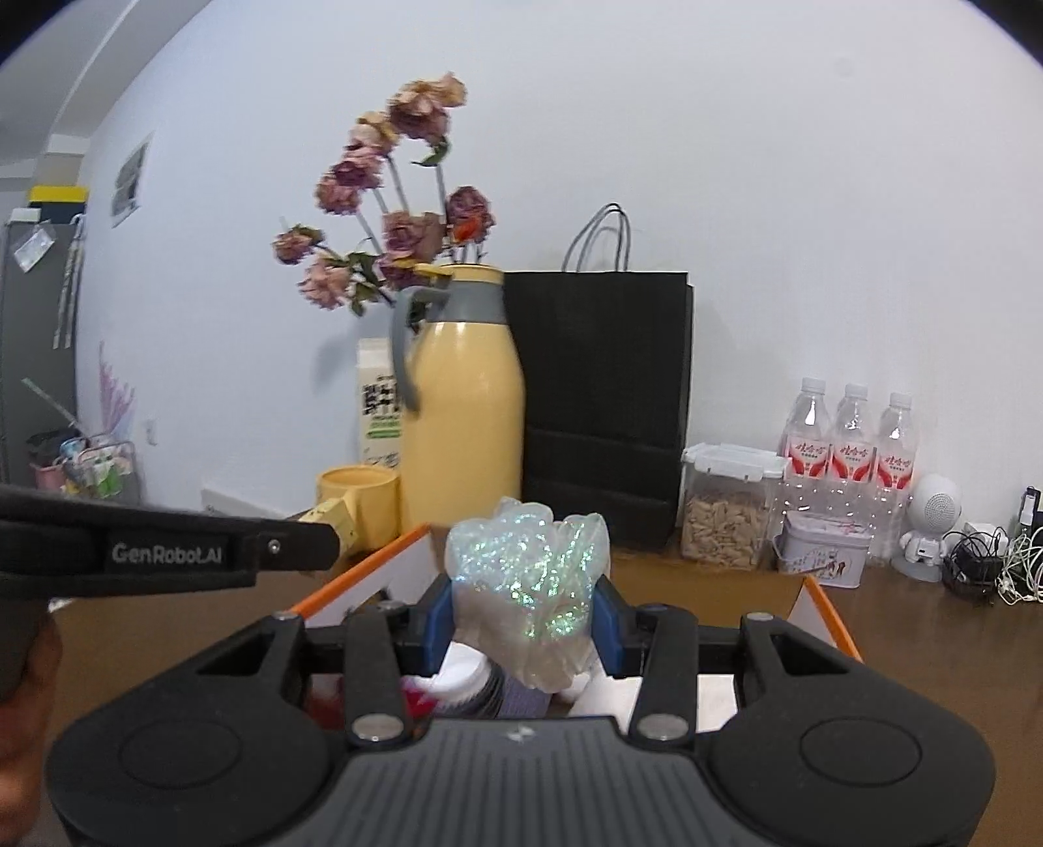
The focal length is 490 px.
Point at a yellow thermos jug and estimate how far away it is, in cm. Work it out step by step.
Location: (461, 389)
Endpoints: (399, 399), (524, 392)
Size in the image = √((524 − 399)² + (399 − 392)²) = 125 px
True size ≈ 13.2 cm
Depth = focal length × true size ÷ size in the image = 490 × 13.2 ÷ 125 = 51.7 cm
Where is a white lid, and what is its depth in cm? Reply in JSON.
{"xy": [722, 460], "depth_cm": 49.5}
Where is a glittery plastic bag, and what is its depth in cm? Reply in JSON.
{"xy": [523, 571], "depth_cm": 13.3}
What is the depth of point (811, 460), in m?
0.52
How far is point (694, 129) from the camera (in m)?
0.52
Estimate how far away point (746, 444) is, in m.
0.60
